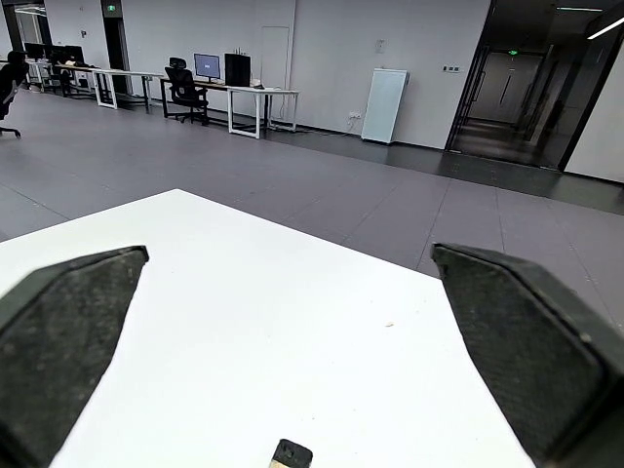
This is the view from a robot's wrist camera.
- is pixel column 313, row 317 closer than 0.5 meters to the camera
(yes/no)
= yes
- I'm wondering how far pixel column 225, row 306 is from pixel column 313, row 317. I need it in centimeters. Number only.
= 10.1
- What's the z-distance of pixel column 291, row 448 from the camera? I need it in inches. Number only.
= 8.3
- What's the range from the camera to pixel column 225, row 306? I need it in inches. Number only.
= 13.3
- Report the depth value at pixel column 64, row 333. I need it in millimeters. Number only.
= 63
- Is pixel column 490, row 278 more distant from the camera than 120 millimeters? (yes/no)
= no
